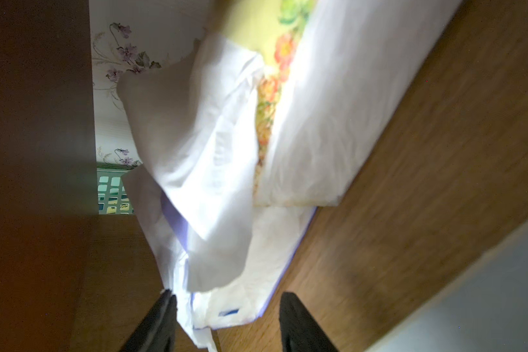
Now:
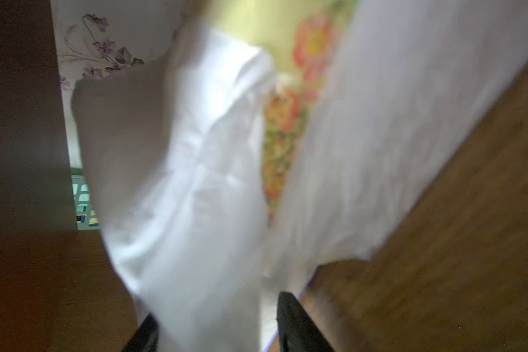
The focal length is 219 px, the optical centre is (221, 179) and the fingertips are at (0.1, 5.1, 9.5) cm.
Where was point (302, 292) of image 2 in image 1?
[296, 246]
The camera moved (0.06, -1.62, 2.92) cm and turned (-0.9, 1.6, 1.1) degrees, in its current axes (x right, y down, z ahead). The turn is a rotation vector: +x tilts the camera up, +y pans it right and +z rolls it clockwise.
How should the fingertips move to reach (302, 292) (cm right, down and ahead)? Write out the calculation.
Match in image 1: (296, 246)
Lens distortion: small
Without the rotation = (296, 246) rotated by (0.9, -1.6, -1.1) degrees = (290, 240)
Disparity in y = 240 - 292 = -52 px
Pixels from centre = 240 - 179 = 61 px
Depth = (focal length * move down - pixels from centre * move ahead) / disparity = (219 * (-1.62) - 61 * 2.92) / (-52) = (-354.78 - 178.12) / (-52) = -532.9 / (-52) = 10.2 cm
Right of the camera ≈ 3.8 cm
Down from the camera ≈ 4.9 cm
From the fingertips = (right, down, depth) - fingertips = (3.8, 4.9, 10.2) - (0.1, 5.1, 9.5) = (3.7, -0.2, 0.7) cm
Would the fingertips close on that exact spot? maybe
